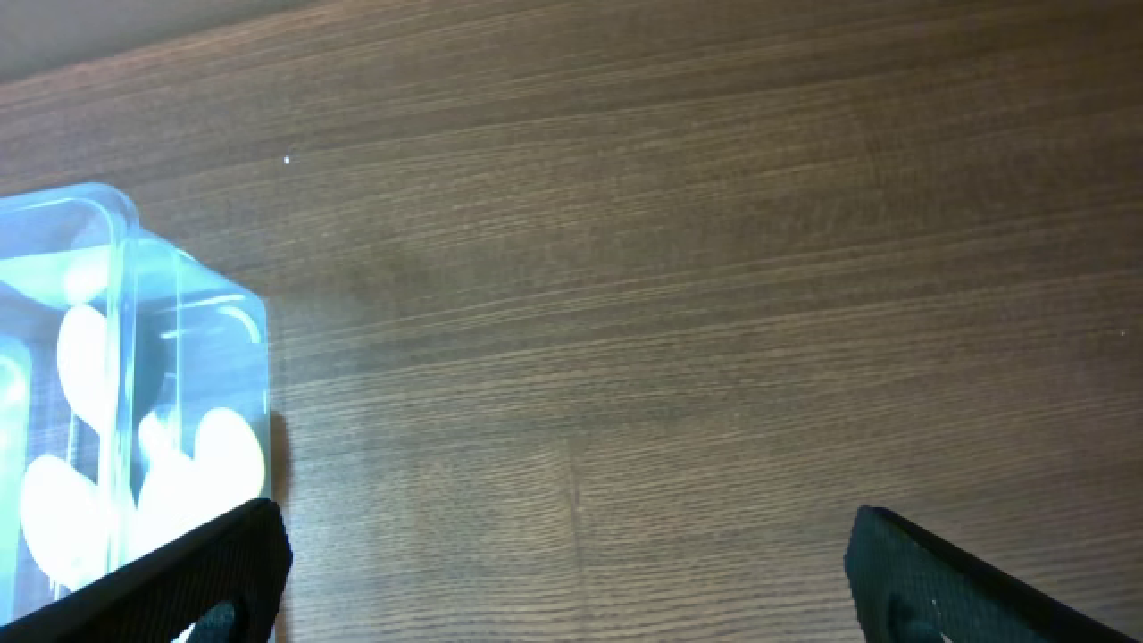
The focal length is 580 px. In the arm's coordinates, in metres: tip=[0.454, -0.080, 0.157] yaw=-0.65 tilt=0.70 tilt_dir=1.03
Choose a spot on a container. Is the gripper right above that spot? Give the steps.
Container: at (133, 331)
Spot straight below the gripper: (602, 497)
Offset right in the image: about -0.163 m
Offset up in the image: about 0.057 m
Image right, in the arm's axes = (cos(yaw), sin(yaw)) = (cos(-0.65), sin(-0.65)) = (0.796, -0.605)
Image up, in the arm's axes = (-sin(yaw), cos(yaw)) = (0.605, 0.796)
Move = offset right * image right + offset up * image up = -0.163 * (0.796, -0.605) + 0.057 * (0.605, 0.796) = (-0.095, 0.144) m
Goal = tip + move = (0.454, -0.080) + (-0.095, 0.144) = (0.359, 0.064) m
Length of the move = sqrt((-0.095)^2 + 0.144^2) = 0.173 m
Lined up (within 0.02 m)? 0.173 >= 0.02, so no
